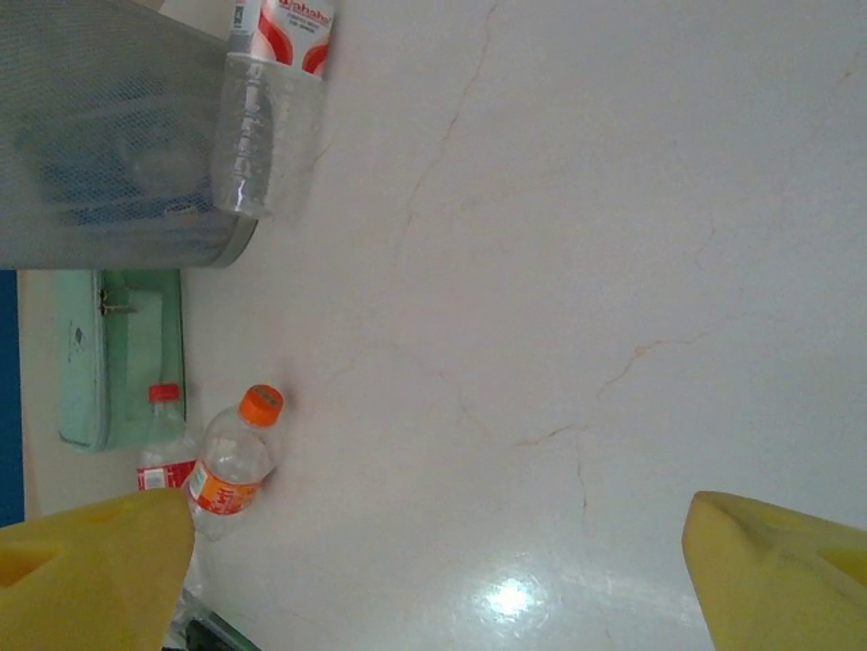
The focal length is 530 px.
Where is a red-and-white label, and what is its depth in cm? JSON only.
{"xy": [285, 33], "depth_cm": 35.1}
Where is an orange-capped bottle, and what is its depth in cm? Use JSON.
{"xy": [233, 468], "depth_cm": 41.8}
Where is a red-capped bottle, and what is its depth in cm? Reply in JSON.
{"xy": [164, 445], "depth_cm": 55.2}
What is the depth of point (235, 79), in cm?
36.8
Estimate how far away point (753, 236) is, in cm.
19.4
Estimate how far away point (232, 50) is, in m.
0.366
